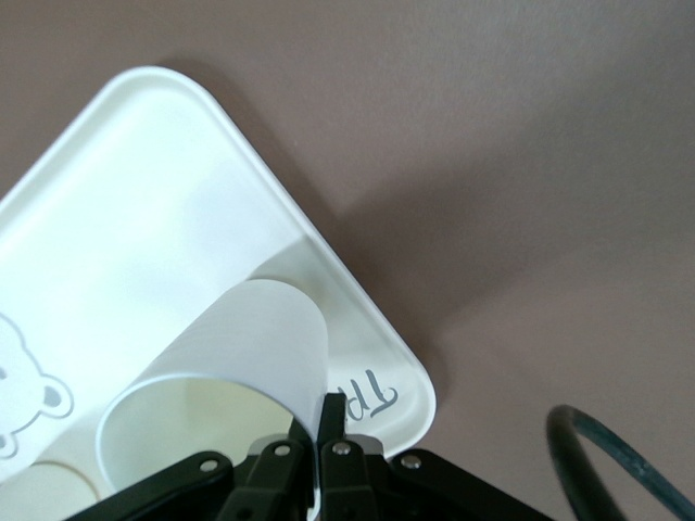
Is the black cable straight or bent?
Bent into a loop
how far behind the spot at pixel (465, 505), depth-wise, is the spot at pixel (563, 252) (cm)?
9.6cm.
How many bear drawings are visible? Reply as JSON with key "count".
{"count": 1}
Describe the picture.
A black gripper is at a white cylindrical object over a white tray with a bear drawing, on a brownish surface with a dark cable at the right.
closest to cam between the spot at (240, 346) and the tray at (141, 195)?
The spot at (240, 346).
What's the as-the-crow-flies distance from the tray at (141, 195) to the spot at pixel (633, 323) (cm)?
24.0cm.
